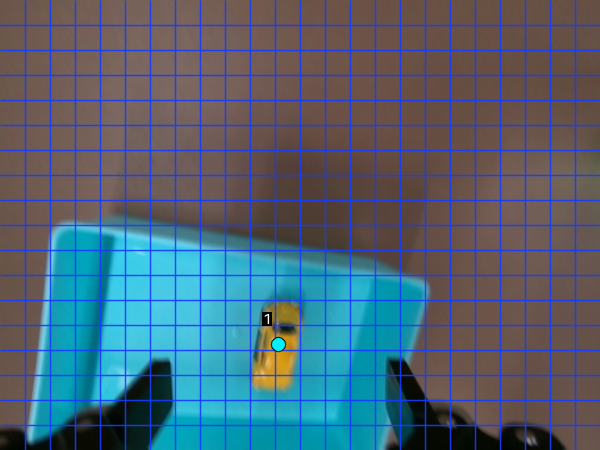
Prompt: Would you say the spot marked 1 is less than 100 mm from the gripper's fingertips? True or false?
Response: false

